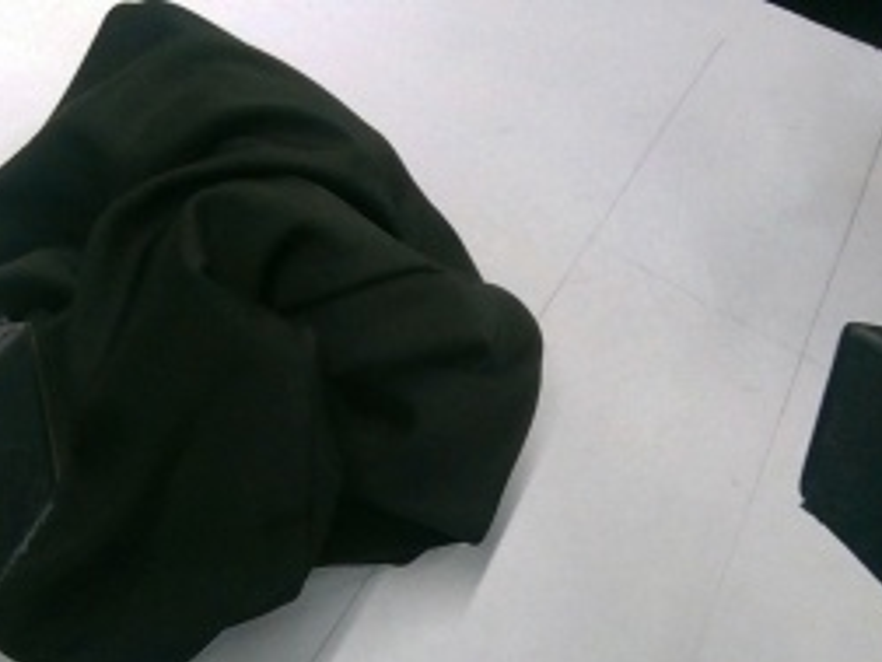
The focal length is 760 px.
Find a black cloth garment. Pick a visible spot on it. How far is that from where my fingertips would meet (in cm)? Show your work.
Where the fingertips would meet: at (415, 387), depth: about 10.8 cm
Black cloth garment: at (292, 359), depth: about 15.6 cm
Ahead = object depth - fingertip depth = 15.6 - 10.8 = 4.8 cm
Right of the fingertips: about -2.3 cm
Down from the fingertips: about -0.8 cm
Straight-line distance = sqrt(ahead^2 + right^2 + down^2) = sqrt(4.8^2 + (-2.3)^2 + (-0.8)^2) = 5.4 cm
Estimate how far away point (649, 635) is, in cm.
22.3
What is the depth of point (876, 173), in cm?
36.1
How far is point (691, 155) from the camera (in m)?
0.348
